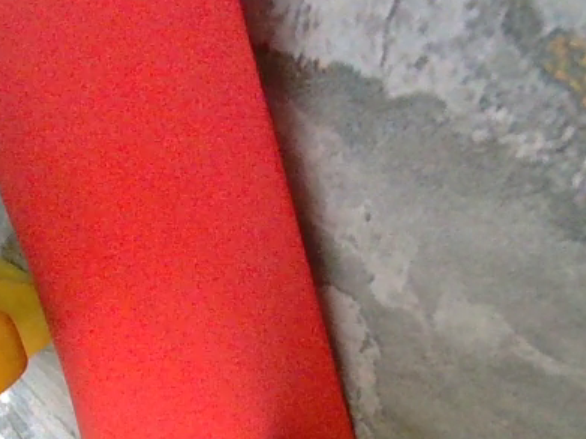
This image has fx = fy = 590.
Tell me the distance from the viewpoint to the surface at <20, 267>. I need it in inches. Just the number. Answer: 6.1
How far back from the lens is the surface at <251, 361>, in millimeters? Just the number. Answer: 84
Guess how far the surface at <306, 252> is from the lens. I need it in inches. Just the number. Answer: 2.9
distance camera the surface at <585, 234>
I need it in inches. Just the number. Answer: 1.9
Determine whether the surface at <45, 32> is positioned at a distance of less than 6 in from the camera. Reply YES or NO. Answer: YES.
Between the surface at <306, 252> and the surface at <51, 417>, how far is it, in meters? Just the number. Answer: 0.144
